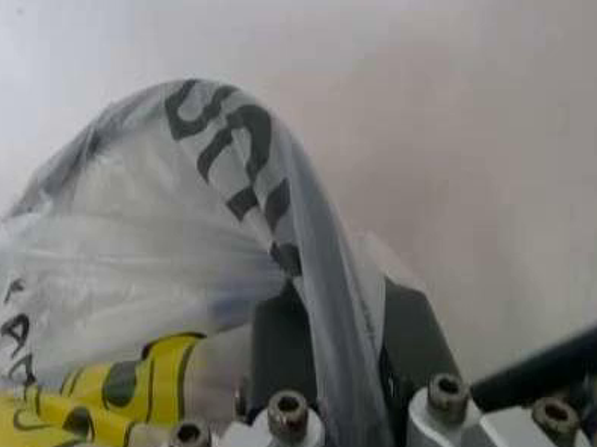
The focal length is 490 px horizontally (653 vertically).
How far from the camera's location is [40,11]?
40.9 cm

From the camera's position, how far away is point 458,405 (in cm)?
8.8

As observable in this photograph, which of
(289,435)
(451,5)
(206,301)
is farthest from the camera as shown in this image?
(451,5)

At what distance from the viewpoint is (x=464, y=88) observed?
0.395 meters

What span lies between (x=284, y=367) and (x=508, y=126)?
35.6 centimetres

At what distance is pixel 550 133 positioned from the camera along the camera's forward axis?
403 millimetres

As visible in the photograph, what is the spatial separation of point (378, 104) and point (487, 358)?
24.4 centimetres

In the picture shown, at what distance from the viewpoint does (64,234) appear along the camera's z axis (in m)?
0.177

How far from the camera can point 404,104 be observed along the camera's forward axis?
40.7 centimetres

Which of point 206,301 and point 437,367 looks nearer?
point 437,367

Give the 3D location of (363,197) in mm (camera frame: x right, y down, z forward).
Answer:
(57, -17, 449)

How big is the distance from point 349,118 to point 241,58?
9.6 cm

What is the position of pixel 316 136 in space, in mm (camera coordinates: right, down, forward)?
(15, -55, 429)

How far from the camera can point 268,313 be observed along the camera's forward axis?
0.375 feet

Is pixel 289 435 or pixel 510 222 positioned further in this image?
pixel 510 222

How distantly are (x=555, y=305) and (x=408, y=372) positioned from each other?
1.441 ft

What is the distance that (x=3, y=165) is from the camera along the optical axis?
0.483m

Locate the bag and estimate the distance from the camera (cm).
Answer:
(174, 307), 15.7 cm
